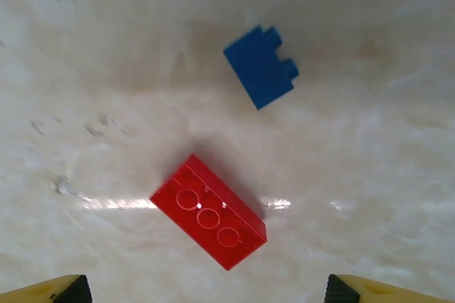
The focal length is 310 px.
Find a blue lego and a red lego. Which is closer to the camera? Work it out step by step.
Blue lego: pixel (261, 65), depth ≈ 13.6 cm
Red lego: pixel (208, 211), depth ≈ 17.2 cm
Depths: 13.6 < 17.2
Closer to the camera: blue lego
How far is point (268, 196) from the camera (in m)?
0.189
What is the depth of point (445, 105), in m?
0.159
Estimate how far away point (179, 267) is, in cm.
21.4
